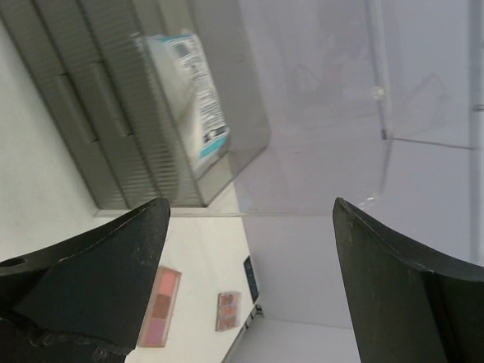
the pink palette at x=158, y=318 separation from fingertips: 38.3 cm.
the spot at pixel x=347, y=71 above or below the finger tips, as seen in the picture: Above.
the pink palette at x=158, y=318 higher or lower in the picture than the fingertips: Lower.
